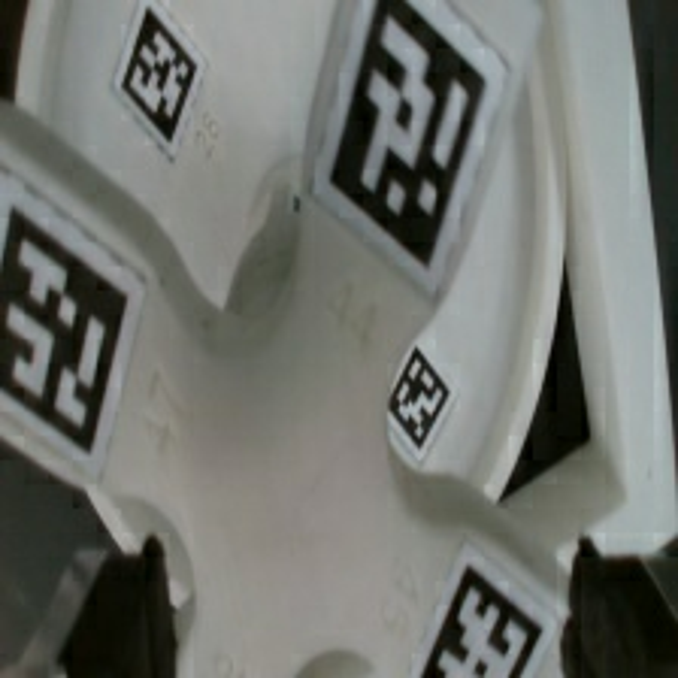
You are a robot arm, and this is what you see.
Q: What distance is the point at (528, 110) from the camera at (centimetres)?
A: about 18.2 cm
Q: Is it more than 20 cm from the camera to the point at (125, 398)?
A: no
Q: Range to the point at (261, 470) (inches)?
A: about 3.5 in
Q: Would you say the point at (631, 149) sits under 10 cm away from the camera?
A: no
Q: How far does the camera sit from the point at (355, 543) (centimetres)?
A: about 9.4 cm
